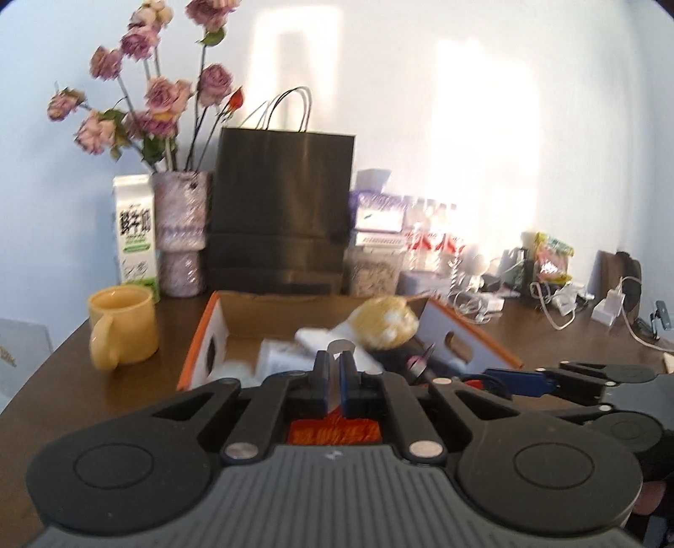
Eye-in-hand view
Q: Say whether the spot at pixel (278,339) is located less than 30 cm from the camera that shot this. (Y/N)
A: N
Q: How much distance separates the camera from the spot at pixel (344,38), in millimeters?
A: 571 mm, roughly.
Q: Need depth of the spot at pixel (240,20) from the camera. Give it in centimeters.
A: Close to 51.0 cm.
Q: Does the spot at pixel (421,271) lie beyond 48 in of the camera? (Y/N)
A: N
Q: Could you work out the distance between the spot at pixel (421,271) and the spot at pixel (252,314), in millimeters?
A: It comes to 416 mm.
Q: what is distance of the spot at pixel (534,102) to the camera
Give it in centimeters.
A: 69.5 cm from the camera.
